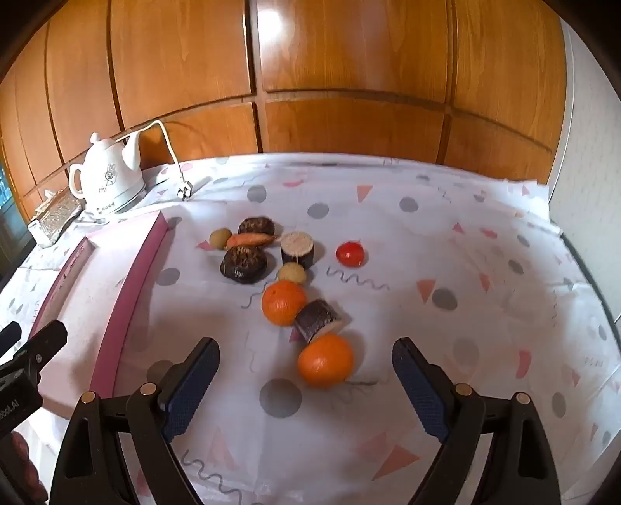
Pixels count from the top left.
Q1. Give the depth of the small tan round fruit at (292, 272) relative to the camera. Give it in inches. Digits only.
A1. 9.0

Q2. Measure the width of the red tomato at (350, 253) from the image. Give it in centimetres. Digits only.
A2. 3.1

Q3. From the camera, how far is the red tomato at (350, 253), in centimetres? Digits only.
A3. 24.5

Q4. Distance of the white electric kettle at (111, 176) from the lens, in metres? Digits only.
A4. 0.330

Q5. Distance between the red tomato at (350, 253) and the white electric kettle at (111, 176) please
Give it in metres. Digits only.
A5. 0.472

